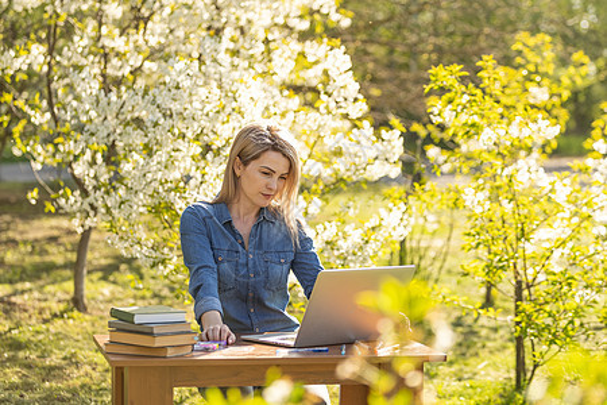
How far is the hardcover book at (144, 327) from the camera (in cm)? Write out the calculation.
Edge pixels: (107, 326), (191, 329)
True size across the line of sight ~ 26.9 cm
Size in pixels = sqrt((191 - 107)**2 + (329 - 326)**2) = 84 px
Focal length ~ 1590 px
Depth = focal length * true size / size in pixels = 1590 * 26.9 / 84 = 509.2 cm
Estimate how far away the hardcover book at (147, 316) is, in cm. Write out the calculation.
Edge pixels: (110, 315), (186, 313)
True size across the line of sight ~ 24.6 cm
Size in pixels = sqrt((186 - 110)**2 + (315 - 313)**2) = 76 px
Depth = focal length * true size / size in pixels = 1590 * 24.6 / 76 = 514.7 cm
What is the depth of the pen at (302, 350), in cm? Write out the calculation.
Edge pixels: (276, 351), (329, 350)
True size across the line of sight ~ 17.9 cm
Size in pixels = sqrt((329 - 276)**2 + (351 - 350)**2) = 53 px
Depth = focal length * true size / size in pixels = 1590 * 17.9 / 53 = 537.0 cm
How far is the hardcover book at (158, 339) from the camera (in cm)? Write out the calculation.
Edge pixels: (108, 337), (196, 341)
True size across the line of sight ~ 28.2 cm
Size in pixels = sqrt((196 - 108)**2 + (341 - 337)**2) = 88 px
Depth = focal length * true size / size in pixels = 1590 * 28.2 / 88 = 509.5 cm
